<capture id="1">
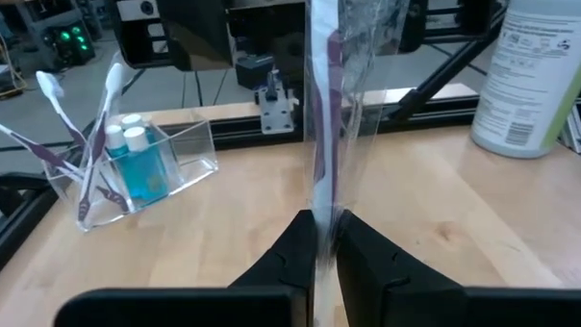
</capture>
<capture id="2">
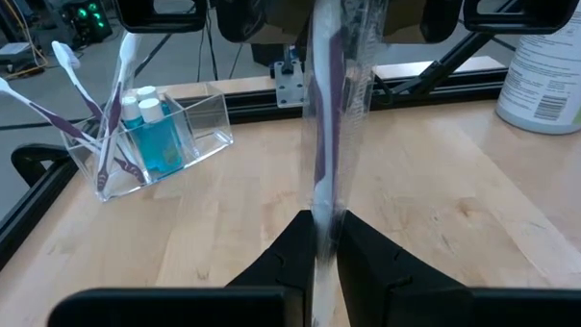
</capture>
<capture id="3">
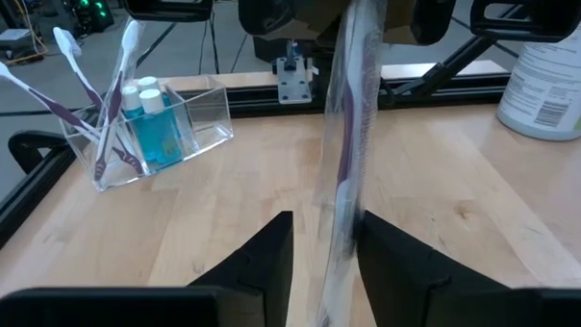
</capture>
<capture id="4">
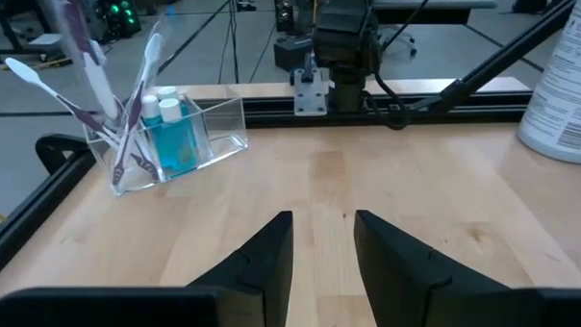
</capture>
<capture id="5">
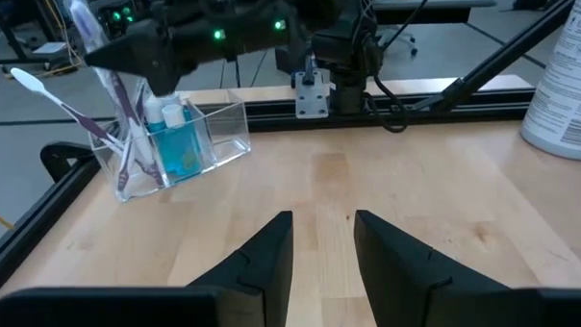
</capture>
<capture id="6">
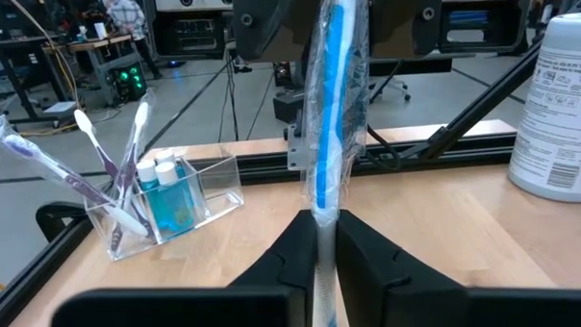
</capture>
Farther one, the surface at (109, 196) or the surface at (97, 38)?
the surface at (97, 38)
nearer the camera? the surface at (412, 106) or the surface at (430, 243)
the surface at (430, 243)
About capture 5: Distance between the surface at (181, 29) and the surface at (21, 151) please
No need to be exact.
approx. 98 in
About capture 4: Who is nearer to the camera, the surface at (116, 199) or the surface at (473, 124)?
the surface at (116, 199)
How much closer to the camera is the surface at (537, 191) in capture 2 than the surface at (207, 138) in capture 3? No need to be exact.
4 in
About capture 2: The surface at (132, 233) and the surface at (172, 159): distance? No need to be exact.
approx. 4 in
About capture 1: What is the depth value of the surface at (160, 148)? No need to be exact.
approx. 15 in
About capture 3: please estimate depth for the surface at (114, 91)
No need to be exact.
approx. 14 in
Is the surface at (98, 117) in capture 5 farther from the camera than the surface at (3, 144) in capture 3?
yes
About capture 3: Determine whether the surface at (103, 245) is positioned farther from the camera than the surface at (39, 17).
no
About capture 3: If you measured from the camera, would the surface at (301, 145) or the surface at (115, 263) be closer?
the surface at (115, 263)
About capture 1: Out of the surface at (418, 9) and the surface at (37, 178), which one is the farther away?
the surface at (37, 178)
